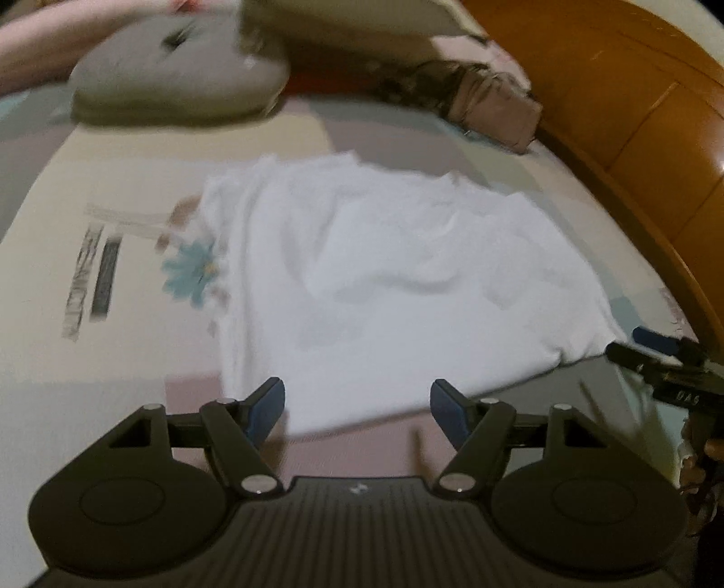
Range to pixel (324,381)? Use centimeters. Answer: Pixel (324,381) appears at a camera distance of 19.0 centimeters.
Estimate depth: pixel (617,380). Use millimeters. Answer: Measured from the camera, pixel (617,380) is 277 millimeters away.
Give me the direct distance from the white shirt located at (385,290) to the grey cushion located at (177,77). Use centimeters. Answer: The distance of the white shirt located at (385,290) from the grey cushion located at (177,77) is about 33.4 centimeters.
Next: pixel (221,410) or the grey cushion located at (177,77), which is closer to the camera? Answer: Between pixel (221,410) and the grey cushion located at (177,77), the one that comes first in depth is pixel (221,410).
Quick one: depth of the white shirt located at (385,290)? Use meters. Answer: From the lens, the white shirt located at (385,290) is about 0.243 meters away.
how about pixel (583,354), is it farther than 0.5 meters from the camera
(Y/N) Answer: N
